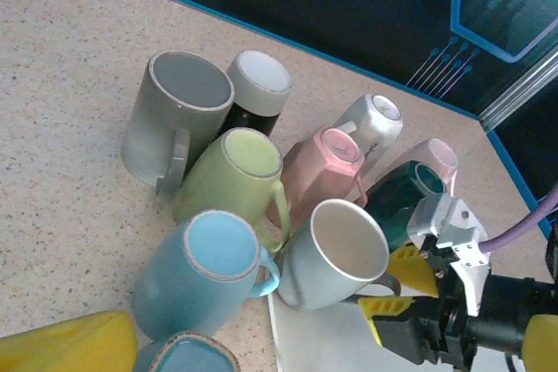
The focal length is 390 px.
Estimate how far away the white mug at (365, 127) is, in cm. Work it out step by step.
Real span ~ 7.1 cm
Edges: (346, 110), (387, 147)
Apparent span = sqrt((387 - 346)**2 + (147 - 110)**2) = 55 px
Distance from the camera = focal length * real span / apparent span = 390 * 7.1 / 55 = 50.3 cm
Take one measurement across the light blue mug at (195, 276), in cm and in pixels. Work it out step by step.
Real span ~ 7.7 cm
Edges: (166, 237), (227, 320)
Apparent span = sqrt((227 - 166)**2 + (320 - 237)**2) = 103 px
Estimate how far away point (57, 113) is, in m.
0.380
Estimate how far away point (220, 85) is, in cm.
35.5
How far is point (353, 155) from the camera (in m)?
0.406
